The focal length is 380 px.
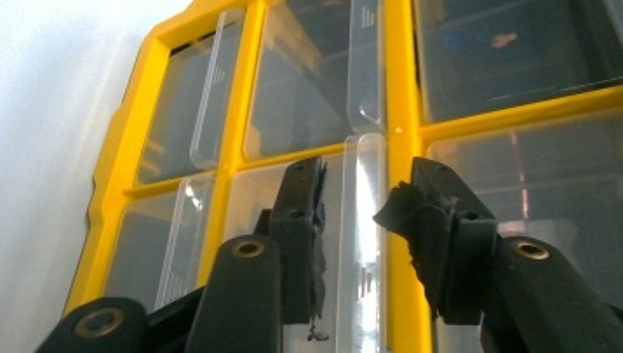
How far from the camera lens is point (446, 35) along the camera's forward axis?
0.169 m

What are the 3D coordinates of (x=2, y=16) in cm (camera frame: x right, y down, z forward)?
(-17.9, -9.3, 22.5)

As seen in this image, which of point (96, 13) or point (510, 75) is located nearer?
point (510, 75)

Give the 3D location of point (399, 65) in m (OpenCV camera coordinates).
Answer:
(0.039, -0.050, 0.166)

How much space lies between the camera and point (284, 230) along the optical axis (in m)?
0.079

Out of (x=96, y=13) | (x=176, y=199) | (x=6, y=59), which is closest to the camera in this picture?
(x=176, y=199)

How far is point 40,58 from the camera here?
0.785ft

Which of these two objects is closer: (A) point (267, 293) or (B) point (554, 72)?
(A) point (267, 293)

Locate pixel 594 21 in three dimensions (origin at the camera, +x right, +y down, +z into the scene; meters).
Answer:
(0.104, -0.057, 0.132)

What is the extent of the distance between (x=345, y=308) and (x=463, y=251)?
0.225 feet

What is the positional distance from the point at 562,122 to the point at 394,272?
0.262 ft

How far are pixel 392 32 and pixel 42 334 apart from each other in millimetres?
250

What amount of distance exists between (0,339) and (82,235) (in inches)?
2.56

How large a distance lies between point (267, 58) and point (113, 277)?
0.515 ft

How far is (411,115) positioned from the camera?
15.4cm

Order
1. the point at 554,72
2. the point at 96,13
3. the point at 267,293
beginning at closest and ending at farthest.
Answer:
1. the point at 267,293
2. the point at 554,72
3. the point at 96,13

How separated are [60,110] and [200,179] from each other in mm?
117

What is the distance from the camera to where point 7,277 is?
211mm

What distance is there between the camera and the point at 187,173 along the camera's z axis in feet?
0.728

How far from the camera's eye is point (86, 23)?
10.50 inches

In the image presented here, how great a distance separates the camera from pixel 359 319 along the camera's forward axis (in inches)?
5.12

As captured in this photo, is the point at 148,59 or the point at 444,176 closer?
the point at 444,176

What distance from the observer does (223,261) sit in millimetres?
69
